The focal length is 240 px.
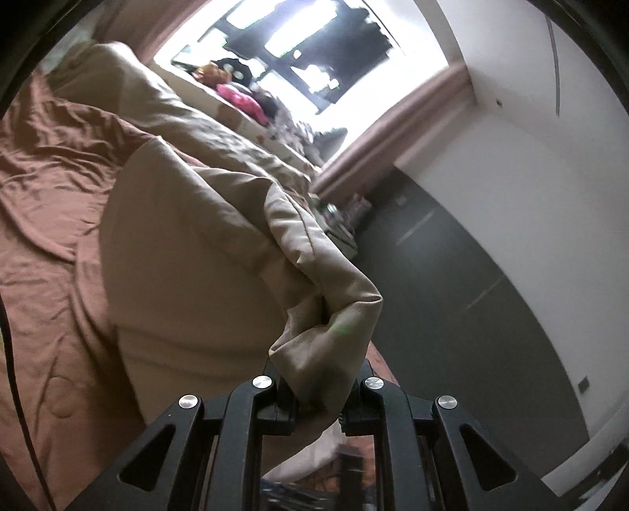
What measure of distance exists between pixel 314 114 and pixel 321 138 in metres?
0.53

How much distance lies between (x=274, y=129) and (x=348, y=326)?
1738 millimetres

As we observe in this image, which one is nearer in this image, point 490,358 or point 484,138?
point 490,358

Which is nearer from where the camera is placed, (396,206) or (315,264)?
(315,264)

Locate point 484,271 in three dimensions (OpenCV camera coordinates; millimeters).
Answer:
(1132, -11, 1345)

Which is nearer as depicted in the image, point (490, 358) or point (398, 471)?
point (398, 471)

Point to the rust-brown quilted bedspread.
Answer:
(50, 204)

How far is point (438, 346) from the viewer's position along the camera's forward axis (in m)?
1.42

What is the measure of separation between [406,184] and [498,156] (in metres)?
0.88

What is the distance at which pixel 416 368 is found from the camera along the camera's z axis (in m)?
1.46

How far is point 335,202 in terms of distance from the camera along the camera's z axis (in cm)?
185.6

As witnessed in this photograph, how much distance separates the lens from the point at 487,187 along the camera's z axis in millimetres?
1420

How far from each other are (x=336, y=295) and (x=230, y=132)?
3.737 feet

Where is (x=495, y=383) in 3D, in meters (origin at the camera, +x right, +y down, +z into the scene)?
(1.148, 0.700, 1.110)

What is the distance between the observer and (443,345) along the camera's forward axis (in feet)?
4.59

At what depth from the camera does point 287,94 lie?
187.4cm

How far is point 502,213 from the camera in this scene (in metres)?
1.32

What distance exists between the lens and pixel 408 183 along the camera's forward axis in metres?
1.83
